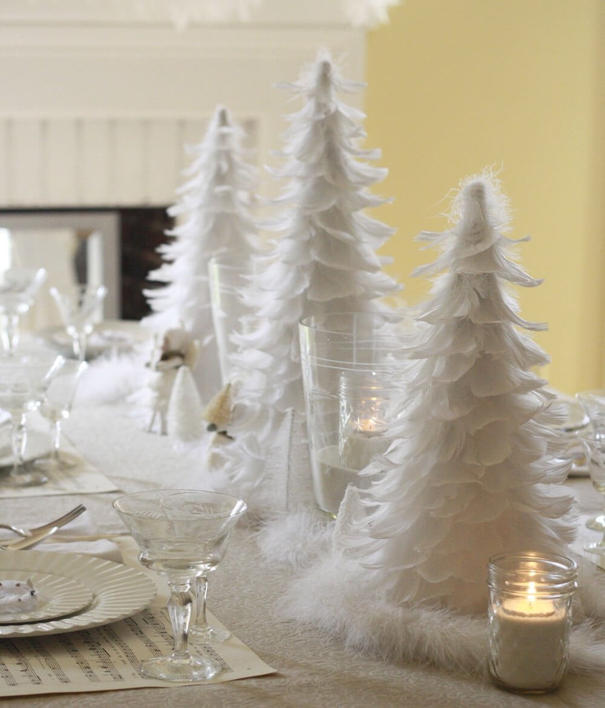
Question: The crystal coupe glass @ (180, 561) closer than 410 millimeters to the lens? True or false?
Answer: False

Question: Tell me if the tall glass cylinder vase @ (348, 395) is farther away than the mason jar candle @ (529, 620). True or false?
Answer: True

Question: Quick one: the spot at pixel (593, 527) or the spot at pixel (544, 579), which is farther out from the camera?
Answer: The spot at pixel (593, 527)

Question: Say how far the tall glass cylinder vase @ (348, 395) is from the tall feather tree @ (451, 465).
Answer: 153 millimeters

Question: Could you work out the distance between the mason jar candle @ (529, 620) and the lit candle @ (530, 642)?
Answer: 17 millimeters

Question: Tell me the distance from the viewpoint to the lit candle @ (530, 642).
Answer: 1028 millimeters

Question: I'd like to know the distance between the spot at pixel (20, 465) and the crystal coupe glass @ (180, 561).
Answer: 598 millimeters

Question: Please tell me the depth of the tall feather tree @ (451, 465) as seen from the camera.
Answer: 1146 millimeters

